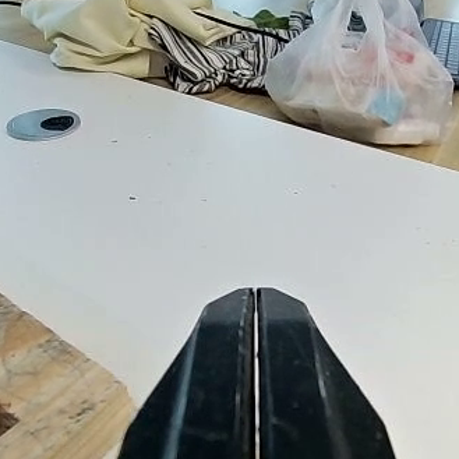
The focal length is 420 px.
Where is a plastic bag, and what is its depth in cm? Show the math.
Pixel: (369, 83)
Endpoints: (314, 17), (450, 107)
Size in pixels = √((450 - 314)² + (107 - 17)²) = 163 px
Physical size ≈ 16.4 cm
Distance from the camera = focal length · physical size / size in pixels = 420 · 16.4 / 163 = 42.3 cm
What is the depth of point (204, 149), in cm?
38.4
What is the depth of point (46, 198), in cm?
31.1
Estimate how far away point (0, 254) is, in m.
0.264
